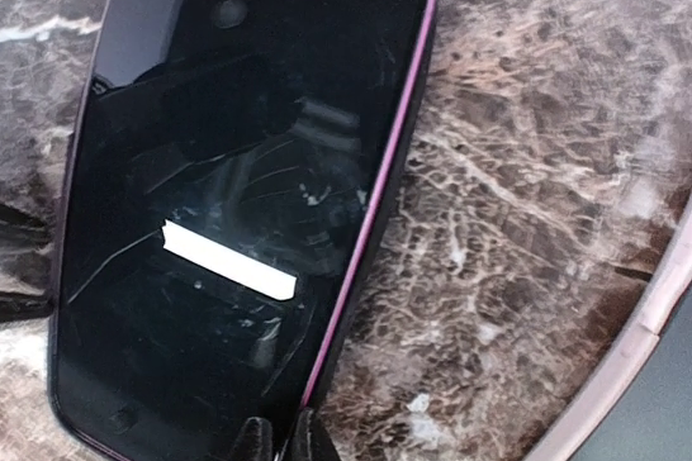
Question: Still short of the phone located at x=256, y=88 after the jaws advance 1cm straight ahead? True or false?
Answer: True.

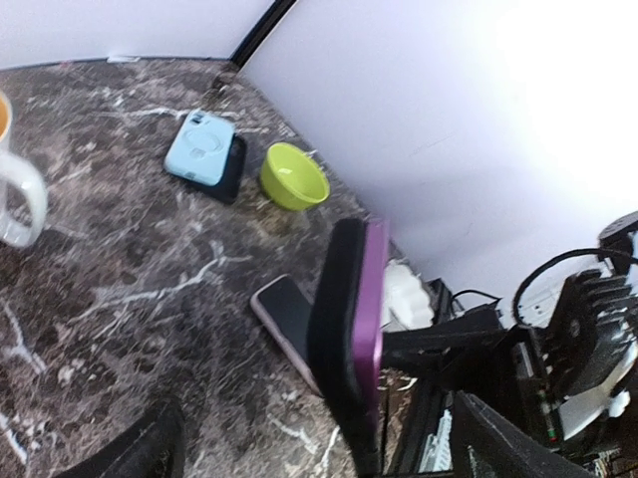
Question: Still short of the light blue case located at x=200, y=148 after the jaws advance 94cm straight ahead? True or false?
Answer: False.

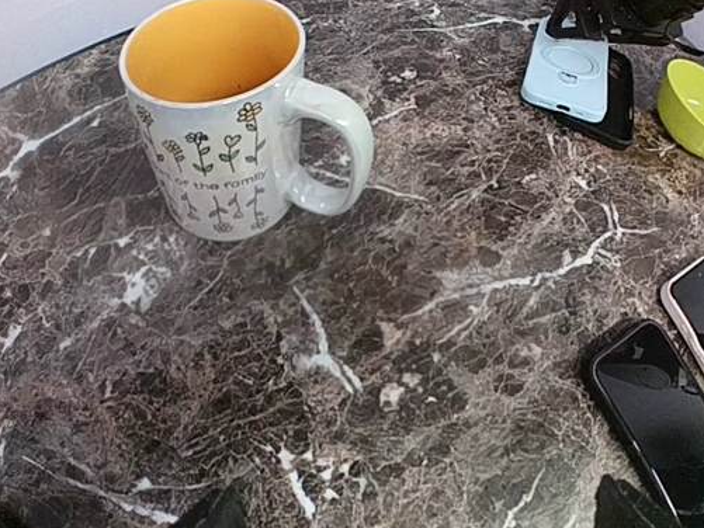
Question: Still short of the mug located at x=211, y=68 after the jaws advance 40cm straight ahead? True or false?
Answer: False.

